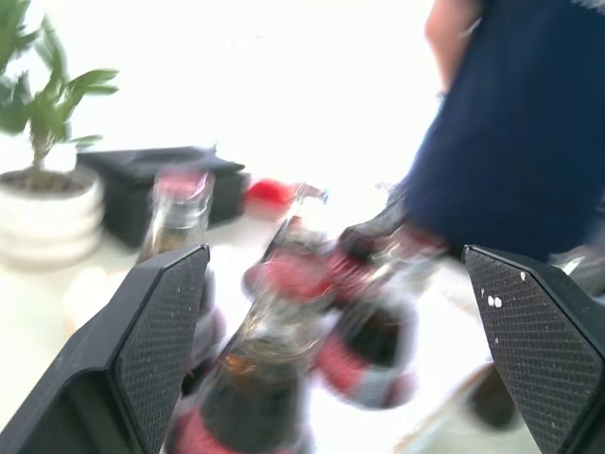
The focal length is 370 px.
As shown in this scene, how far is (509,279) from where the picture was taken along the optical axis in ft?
0.271

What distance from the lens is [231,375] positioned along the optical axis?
6.14 inches

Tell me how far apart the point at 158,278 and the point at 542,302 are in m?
0.075

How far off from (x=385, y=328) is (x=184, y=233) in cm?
13.1

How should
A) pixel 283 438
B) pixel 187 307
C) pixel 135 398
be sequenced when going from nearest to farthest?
pixel 135 398
pixel 187 307
pixel 283 438

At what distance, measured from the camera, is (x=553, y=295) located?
69mm

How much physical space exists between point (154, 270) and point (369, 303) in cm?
16.6

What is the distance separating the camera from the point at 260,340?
151 millimetres

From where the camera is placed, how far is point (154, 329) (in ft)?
0.226

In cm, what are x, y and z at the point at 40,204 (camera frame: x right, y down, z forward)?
(-26.1, -2.4, 36.7)

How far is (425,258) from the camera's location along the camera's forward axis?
8.45 inches

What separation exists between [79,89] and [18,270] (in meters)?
0.202

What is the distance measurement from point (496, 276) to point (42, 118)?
0.454 metres

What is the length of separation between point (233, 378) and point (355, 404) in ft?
0.336

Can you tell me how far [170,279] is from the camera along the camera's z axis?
77mm

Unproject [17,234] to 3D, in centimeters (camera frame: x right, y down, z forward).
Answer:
(-28.8, 0.6, 37.3)

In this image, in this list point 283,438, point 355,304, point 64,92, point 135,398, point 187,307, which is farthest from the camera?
point 64,92

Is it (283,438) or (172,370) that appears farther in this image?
(283,438)

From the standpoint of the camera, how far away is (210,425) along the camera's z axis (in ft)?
0.513

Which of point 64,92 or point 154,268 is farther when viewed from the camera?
point 64,92

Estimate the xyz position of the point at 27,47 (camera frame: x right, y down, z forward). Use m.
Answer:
(-0.269, -0.177, 0.361)

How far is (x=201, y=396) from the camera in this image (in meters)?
0.164

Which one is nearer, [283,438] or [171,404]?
[171,404]
